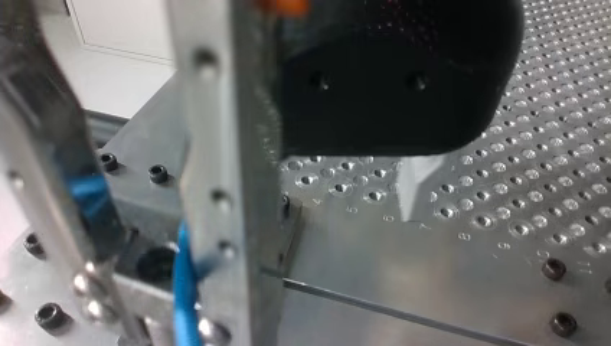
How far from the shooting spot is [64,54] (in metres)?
1.627

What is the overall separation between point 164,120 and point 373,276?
0.555ft

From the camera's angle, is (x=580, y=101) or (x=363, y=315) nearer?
(x=363, y=315)

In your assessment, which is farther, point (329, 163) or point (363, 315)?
point (329, 163)

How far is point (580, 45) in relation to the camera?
1.342ft

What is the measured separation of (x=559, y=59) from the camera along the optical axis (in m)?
0.386

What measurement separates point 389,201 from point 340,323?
82mm

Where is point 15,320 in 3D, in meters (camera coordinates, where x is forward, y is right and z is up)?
(0.182, -0.122, -0.057)

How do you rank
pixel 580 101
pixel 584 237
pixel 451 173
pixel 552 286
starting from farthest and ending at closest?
pixel 580 101, pixel 451 173, pixel 584 237, pixel 552 286

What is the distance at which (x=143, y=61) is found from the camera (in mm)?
1633

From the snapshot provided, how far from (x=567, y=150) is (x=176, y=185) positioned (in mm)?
251

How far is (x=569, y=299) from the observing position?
20.8 cm

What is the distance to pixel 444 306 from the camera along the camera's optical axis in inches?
7.93

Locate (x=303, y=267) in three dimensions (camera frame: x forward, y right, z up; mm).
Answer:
(211, -3, -41)

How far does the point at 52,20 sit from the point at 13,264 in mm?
1965

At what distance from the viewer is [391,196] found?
249 mm

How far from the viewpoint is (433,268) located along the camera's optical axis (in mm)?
216

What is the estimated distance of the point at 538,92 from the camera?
0.343m

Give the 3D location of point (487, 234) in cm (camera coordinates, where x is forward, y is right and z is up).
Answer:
(23.4, 9.5, -2.7)

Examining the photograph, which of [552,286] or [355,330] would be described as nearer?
[355,330]

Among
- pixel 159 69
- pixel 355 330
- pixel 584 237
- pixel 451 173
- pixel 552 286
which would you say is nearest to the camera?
pixel 355 330

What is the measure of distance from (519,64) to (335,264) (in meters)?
0.270

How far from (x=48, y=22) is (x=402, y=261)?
204.2 cm
